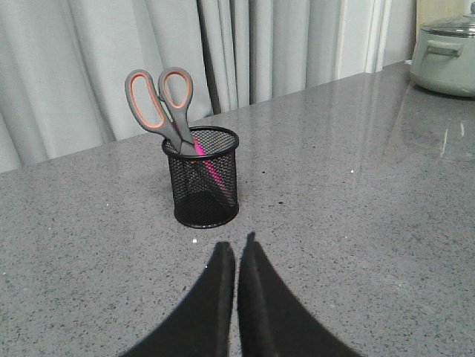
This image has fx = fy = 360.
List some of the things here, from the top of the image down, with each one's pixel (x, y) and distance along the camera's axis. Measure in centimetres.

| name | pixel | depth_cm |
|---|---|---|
| green cooking pot | [443, 62] | 80.0 |
| gray scissors | [173, 126] | 40.8 |
| pink pen | [198, 148] | 42.3 |
| black mesh pen holder | [204, 187] | 40.8 |

